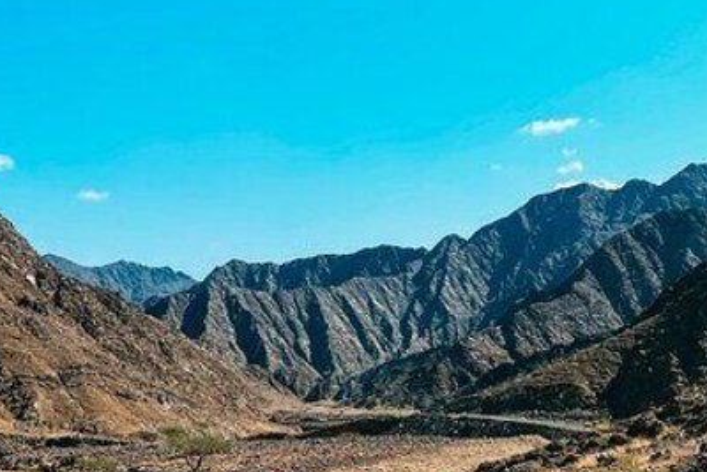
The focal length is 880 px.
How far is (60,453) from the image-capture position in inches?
2464

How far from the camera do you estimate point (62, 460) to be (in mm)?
56059

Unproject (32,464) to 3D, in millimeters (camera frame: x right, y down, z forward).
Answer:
(-21996, 15657, 56972)

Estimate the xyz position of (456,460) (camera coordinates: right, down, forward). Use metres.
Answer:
(6.31, 14.03, 54.60)

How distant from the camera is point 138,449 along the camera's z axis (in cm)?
6488

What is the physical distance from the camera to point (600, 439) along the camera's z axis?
116 ft

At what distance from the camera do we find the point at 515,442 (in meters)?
70.7

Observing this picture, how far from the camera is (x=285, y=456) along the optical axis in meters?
57.1

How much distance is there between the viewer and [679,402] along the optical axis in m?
39.1

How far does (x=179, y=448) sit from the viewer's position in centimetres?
6280

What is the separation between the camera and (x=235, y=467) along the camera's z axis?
162 feet
